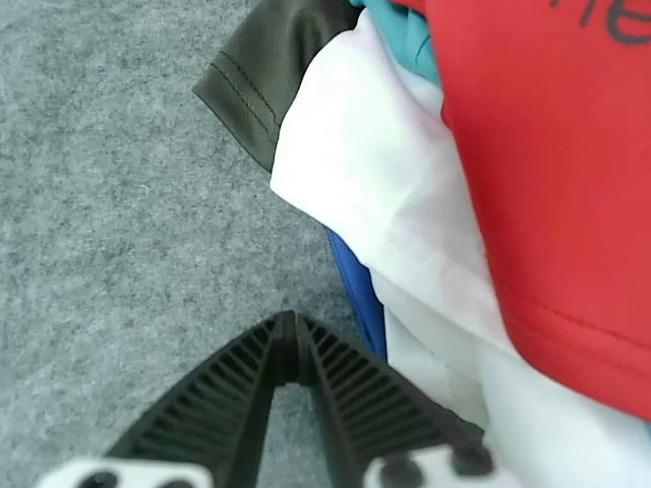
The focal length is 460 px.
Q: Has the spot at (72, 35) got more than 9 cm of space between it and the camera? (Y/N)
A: Y
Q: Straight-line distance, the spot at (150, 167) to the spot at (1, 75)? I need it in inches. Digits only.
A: 2.9
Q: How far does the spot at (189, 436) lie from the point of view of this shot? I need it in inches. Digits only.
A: 3.4
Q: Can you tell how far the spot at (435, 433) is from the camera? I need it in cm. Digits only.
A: 8.5
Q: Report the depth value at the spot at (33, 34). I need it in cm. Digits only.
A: 18.7
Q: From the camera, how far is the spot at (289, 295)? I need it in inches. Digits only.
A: 6.2
